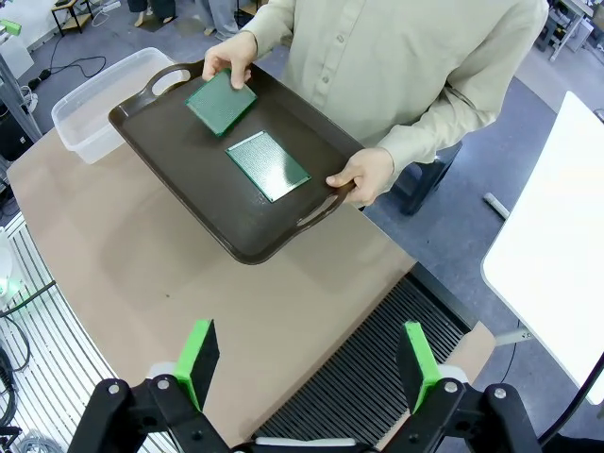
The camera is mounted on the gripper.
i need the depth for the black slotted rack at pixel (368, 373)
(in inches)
22.8 in
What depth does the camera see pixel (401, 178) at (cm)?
171.7 cm
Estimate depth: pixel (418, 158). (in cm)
54.9 cm
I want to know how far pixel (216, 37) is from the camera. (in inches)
82.2 in
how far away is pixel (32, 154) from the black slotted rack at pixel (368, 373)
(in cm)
98.7 cm
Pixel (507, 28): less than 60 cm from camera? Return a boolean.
true
